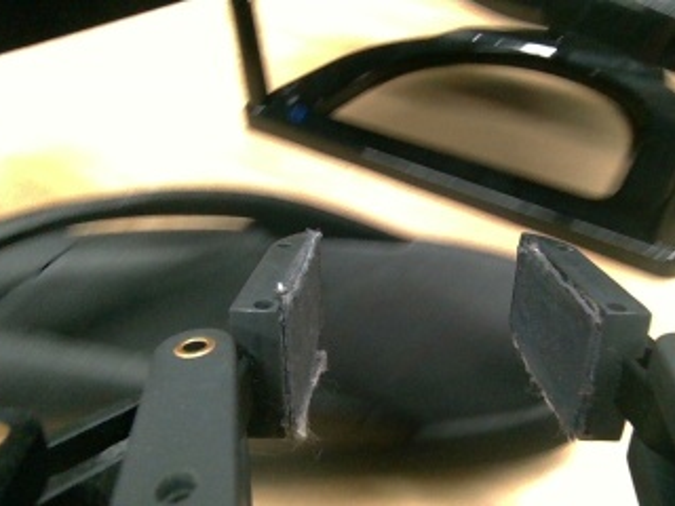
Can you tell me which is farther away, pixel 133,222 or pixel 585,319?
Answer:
Seen from the camera, of pixel 133,222 and pixel 585,319 the further one is pixel 133,222.
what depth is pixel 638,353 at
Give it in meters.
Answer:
Pixel 638,353 has a depth from the camera of 0.069 m.
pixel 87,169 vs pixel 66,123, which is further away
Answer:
Of pixel 87,169 and pixel 66,123, the more remote from the camera is pixel 66,123.
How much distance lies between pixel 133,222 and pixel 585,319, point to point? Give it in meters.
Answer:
The distance of pixel 133,222 from pixel 585,319 is about 0.164 m.
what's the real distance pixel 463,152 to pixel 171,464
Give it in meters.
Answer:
distance from pixel 463,152 to pixel 171,464 is roughly 0.258 m
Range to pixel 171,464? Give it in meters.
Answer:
Pixel 171,464 has a depth from the camera of 0.051 m.
